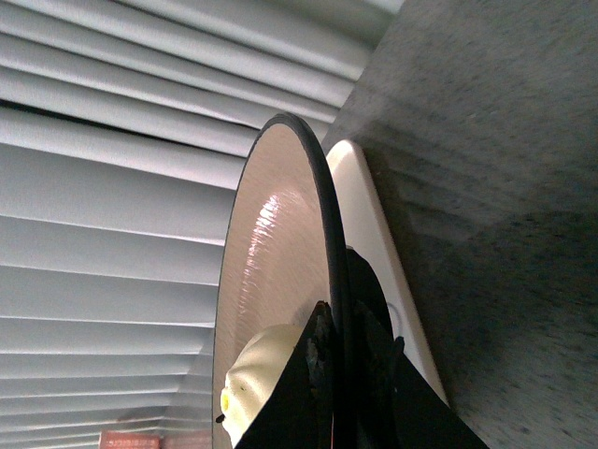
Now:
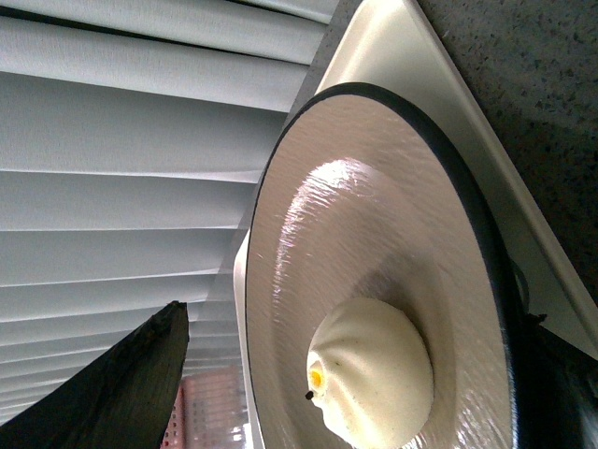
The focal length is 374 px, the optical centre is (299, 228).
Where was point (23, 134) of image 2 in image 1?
[90, 199]
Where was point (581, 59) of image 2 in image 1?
[422, 202]
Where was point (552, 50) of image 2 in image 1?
[413, 195]
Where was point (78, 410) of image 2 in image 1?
on the gripper
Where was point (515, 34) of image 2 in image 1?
[400, 182]
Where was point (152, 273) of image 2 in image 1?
[157, 320]
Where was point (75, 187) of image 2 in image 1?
[112, 240]
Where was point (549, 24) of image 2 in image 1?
[412, 181]
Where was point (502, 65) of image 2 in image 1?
[395, 196]
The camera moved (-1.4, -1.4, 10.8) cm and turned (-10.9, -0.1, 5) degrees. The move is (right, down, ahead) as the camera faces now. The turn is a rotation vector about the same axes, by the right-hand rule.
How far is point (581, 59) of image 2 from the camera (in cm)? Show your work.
Same point in image 1: (422, 202)
Lens distortion: small
With the camera's turn undone = (422, 202) rotated by (10.9, 0.1, -5) degrees = (421, 117)
Parallax in x = 421 - 581 = -160 px
Pixels from centre = 421 - 299 = 122 px
Depth = (focal length × move right - pixels from centre × move ahead) / parallax = (374 × (-1.4) - 122 × 10.8) / (-160) = (-523.6 - 1317.6) / (-160) = -1841.2 / (-160) = 11.5 cm
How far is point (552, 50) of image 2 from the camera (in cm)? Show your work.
Same point in image 1: (413, 195)
Lens distortion: small
With the camera's turn undone = (413, 195) rotated by (10.9, 0.1, -5) degrees = (412, 111)
Parallax in x = 412 - 552 = -140 px
Pixels from centre = 412 - 299 = 113 px
Depth = (focal length × move right - pixels from centre × move ahead) / parallax = (374 × (-1.4) - 113 × 10.8) / (-140) = (-523.6 - 1220.4) / (-140) = -1744 / (-140) = 12.5 cm
